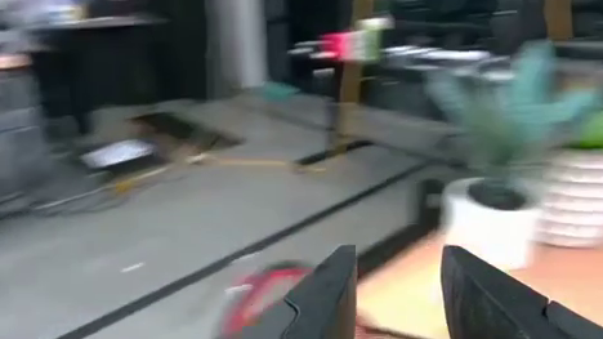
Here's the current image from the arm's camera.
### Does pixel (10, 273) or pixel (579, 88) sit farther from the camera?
pixel (10, 273)

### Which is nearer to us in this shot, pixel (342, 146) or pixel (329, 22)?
pixel (342, 146)

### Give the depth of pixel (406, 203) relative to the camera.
2.41 m

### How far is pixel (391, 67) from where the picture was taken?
2.24 m

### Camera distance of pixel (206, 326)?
1.61 m

